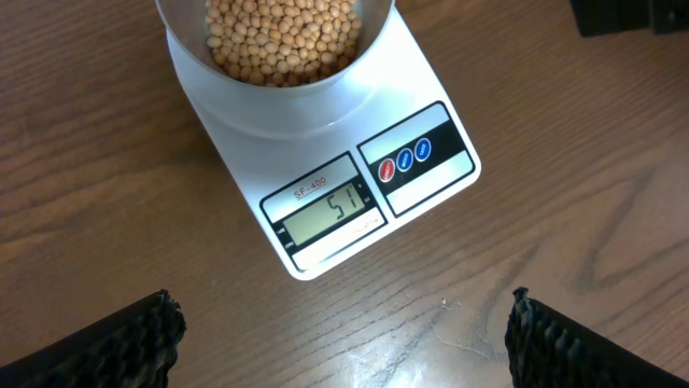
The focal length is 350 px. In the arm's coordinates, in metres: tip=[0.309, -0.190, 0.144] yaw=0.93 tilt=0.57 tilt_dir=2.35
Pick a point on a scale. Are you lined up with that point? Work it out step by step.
Scale: pixel (424, 92)
Going straight down, the gripper lands at: (326, 268)
Offset right in the image ≈ 0.065 m
Offset up in the image ≈ 0.118 m
Image right, in the arm's axes = (cos(yaw), sin(yaw)) = (cos(0.93), sin(0.93)) = (0.598, 0.802)
Image up, in the arm's axes = (-sin(yaw), cos(yaw)) = (-0.802, 0.598)
Move = offset right · image right + offset up · image up = 0.065 · (0.598, 0.802) + 0.118 · (-0.802, 0.598) = (-0.056, 0.123) m
Target = tip + move = (0.309, -0.190) + (-0.056, 0.123) = (0.253, -0.067) m
Length of the move = √((-0.056)² + 0.123²) = 0.135 m
Lined up (within 0.02 m)? 0.135 ≥ 0.02, so no
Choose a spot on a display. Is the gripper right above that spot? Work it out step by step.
Display: pixel (331, 210)
Going straight down, the gripper lands at: (326, 268)
Offset right in the image ≈ 0.003 m
Offset up in the image ≈ 0.038 m
Image right, in the arm's axes = (cos(yaw), sin(yaw)) = (cos(0.93), sin(0.93)) = (0.598, 0.802)
Image up, in the arm's axes = (-sin(yaw), cos(yaw)) = (-0.802, 0.598)
Move = offset right · image right + offset up · image up = 0.003 · (0.598, 0.802) + 0.038 · (-0.802, 0.598) = (-0.029, 0.025) m
Target = tip + move = (0.309, -0.190) + (-0.029, 0.025) = (0.280, -0.165) m
Length of the move = √((-0.029)² + 0.025²) = 0.038 m
Lined up (within 0.02 m)? 0.038 ≥ 0.02, so no
